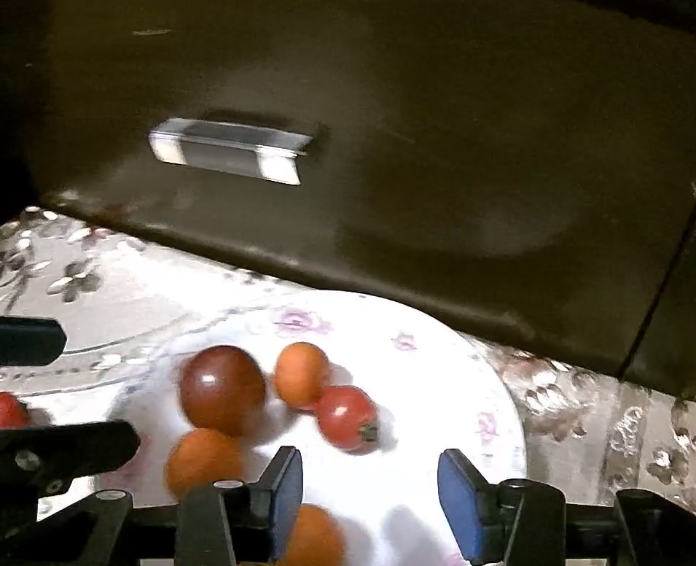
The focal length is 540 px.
Give me the direct distance from the surface at (603, 117) to the surface at (124, 145). Report lengths in cm. Roughly is fine. Say it as you would aloud.
Twenty-seven centimetres
How much distance separates the camera from the surface at (2, 33)? Report lengths in cm. Roughly is fine. Say it as you would aloud.
Thirty centimetres
Estimate the camera's range to the surface at (279, 343). Report lengths in cm. Roughly is fine. Say it as you would aloud.
Twenty-seven centimetres
Is the surface at (603, 117) set back farther from the camera than the surface at (195, 128)?
No
What's the camera depth reading for the surface at (55, 38)? Report lengths in cm. Roughly is fine. Say it as you would aloud.
Twenty-eight centimetres
